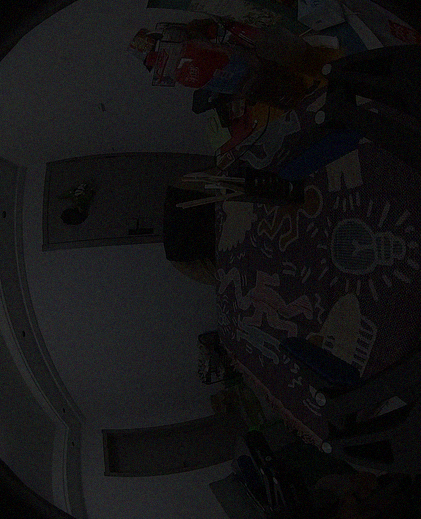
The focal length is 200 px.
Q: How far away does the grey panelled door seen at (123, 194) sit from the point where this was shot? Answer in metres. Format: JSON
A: {"result_m": 1.60}
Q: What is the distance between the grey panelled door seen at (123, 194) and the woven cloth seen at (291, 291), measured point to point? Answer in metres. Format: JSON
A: {"result_m": 1.74}
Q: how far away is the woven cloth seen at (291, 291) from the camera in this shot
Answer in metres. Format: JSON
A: {"result_m": 0.37}
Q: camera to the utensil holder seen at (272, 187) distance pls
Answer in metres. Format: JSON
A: {"result_m": 0.29}
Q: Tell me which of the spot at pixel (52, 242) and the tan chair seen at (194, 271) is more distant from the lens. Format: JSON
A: {"result": "spot at pixel (52, 242)"}
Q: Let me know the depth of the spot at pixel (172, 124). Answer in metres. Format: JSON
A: {"result_m": 1.13}
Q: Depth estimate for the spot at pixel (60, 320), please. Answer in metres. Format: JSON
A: {"result_m": 1.46}
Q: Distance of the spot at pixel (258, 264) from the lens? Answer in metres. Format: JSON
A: {"result_m": 0.48}
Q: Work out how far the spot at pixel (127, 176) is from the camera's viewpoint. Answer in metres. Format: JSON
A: {"result_m": 1.59}
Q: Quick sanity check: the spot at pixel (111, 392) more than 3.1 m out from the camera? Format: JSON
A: {"result": false}
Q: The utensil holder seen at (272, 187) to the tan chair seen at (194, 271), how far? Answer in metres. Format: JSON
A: {"result_m": 0.60}
